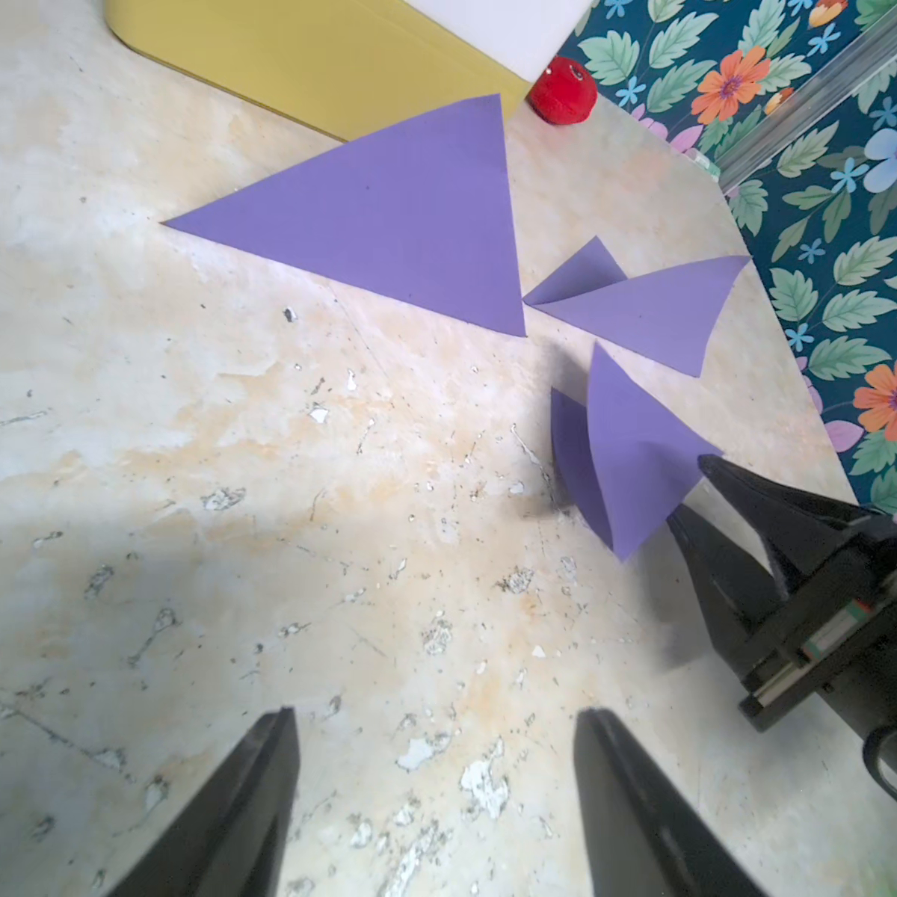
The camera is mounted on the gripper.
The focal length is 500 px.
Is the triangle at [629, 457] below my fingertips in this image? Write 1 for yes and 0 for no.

0

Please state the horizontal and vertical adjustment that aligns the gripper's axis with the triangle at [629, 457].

right 9.8 centimetres; down 3.8 centimetres

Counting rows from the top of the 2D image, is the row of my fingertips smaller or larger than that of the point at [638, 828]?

smaller

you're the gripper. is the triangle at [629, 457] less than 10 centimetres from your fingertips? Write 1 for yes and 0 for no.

0

